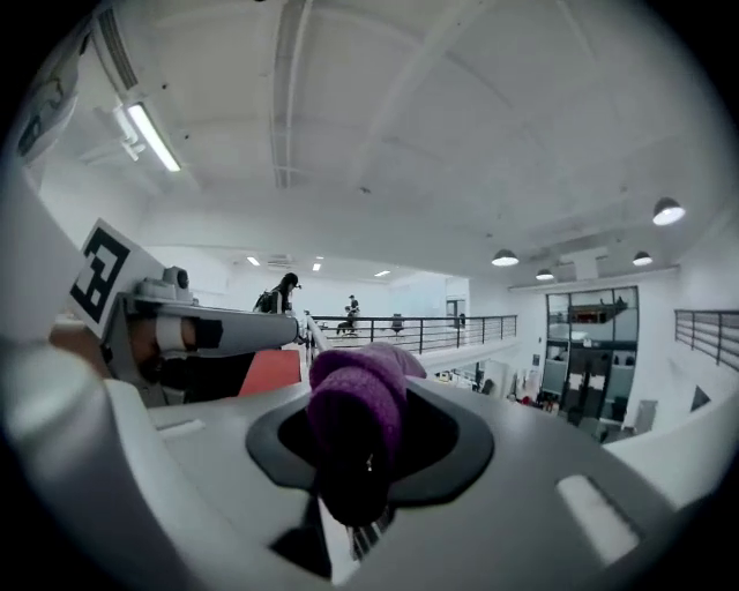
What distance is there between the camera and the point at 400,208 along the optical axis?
3.580 m

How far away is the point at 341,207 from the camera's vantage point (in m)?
3.112

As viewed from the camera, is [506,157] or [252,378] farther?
[506,157]

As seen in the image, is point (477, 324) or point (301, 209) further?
point (477, 324)

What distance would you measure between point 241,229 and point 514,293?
874.5 cm

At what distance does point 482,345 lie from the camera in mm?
4586

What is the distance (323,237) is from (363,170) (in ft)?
4.567

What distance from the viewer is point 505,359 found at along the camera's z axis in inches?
230.05

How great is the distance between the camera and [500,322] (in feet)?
17.632

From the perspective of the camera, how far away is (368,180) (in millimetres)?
2916

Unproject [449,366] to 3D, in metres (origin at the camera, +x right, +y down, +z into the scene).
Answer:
(1.847, 1.913, 3.891)

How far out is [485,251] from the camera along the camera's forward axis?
4.834m

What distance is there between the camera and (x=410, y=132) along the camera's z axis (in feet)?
6.370

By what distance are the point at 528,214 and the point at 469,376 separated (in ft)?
25.635

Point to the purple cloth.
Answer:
(356, 420)

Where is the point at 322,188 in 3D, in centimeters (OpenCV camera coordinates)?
(-99.3, -191.1, 293.5)

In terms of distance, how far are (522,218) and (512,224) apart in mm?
332

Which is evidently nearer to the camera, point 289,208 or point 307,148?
point 307,148
